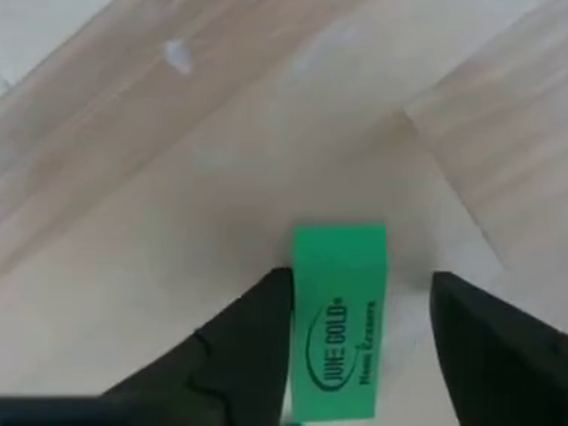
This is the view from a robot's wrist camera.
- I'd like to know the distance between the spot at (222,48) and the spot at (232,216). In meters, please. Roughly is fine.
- Approximately 0.03 m.
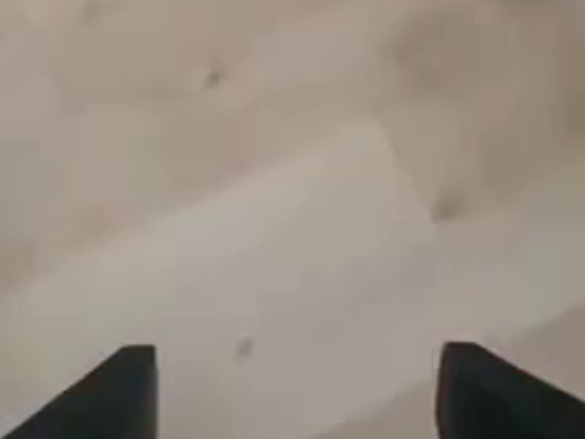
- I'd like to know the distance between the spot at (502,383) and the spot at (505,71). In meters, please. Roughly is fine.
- Approximately 0.27 m.
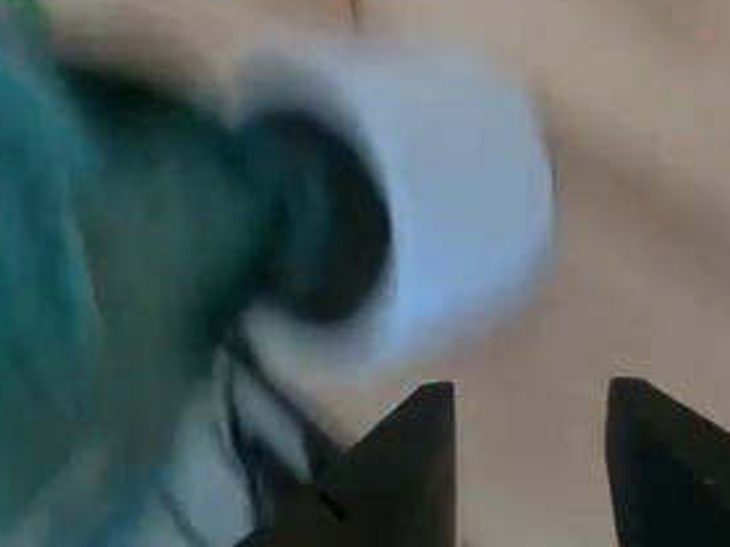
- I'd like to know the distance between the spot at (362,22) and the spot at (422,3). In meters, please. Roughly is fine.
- Approximately 0.03 m.
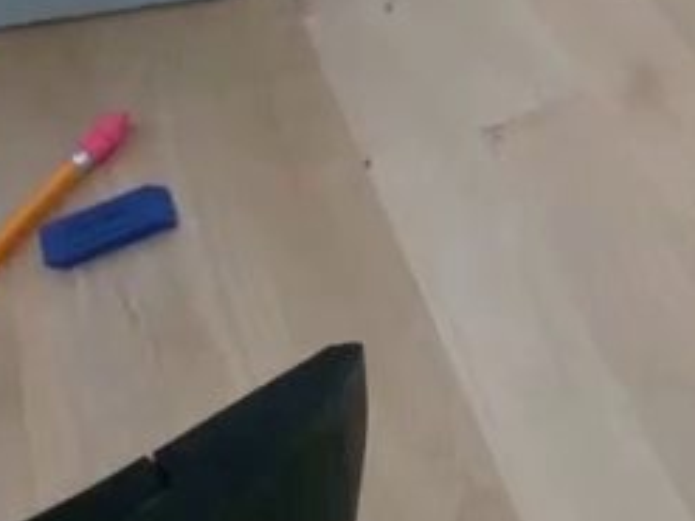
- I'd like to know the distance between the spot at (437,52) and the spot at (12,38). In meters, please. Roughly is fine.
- Approximately 0.20 m.
